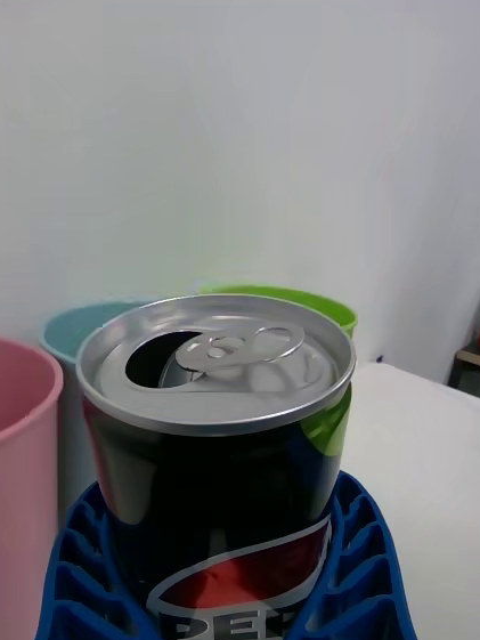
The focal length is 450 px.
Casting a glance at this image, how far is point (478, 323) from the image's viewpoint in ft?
5.158

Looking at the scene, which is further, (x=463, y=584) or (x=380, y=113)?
(x=380, y=113)

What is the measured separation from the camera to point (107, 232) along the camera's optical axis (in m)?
0.408

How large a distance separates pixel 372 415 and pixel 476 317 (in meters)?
1.002

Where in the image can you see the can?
(216, 466)

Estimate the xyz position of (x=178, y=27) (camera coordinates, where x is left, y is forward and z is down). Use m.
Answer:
(0.055, 0.403, -0.262)

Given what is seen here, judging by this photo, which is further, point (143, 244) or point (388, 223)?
point (388, 223)

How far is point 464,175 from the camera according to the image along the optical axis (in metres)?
1.048

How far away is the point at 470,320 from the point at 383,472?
3.530ft

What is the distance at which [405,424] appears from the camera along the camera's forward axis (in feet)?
2.359

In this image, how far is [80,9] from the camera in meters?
0.338

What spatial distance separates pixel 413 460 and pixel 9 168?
59.3 cm

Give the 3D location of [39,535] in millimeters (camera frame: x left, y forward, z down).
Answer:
(117, 254, 126)

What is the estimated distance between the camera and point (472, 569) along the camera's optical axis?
44.5 centimetres

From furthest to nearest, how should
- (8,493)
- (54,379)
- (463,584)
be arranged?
1. (463,584)
2. (54,379)
3. (8,493)

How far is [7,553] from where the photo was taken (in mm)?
230

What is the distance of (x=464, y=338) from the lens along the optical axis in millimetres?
1504

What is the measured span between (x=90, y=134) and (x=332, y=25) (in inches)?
14.49
